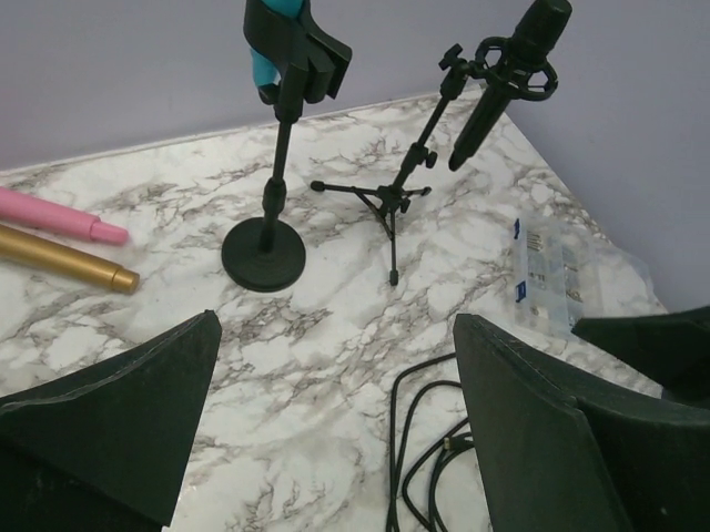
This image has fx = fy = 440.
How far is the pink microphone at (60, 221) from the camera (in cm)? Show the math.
Physical span ≈ 3.2 cm
Opposite edges: (58, 233), (65, 207)
Apparent span = √((65 - 58)² + (233 - 207)²) = 27 px
Distance from the camera = focal length × physical span / apparent span = 440 × 3.2 / 27 = 52.1 cm
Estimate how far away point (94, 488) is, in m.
0.077
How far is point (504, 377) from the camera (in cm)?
10.3
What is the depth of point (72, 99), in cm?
51.2
